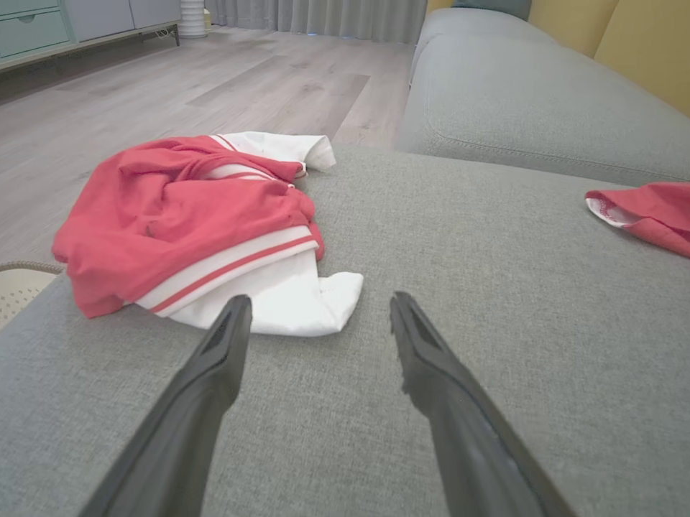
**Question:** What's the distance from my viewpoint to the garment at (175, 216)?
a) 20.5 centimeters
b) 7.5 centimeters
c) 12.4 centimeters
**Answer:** a

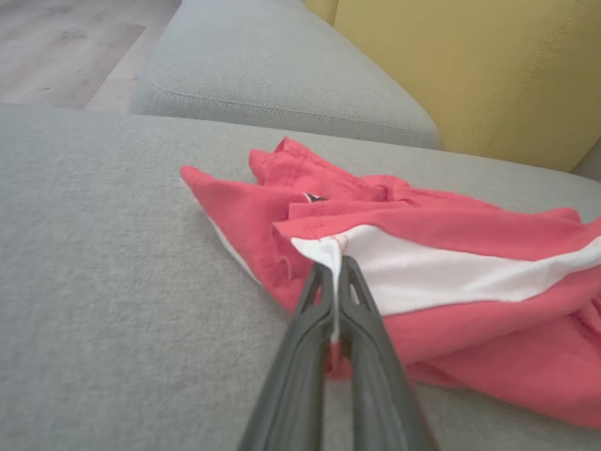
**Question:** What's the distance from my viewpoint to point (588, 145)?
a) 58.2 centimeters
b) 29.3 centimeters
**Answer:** a

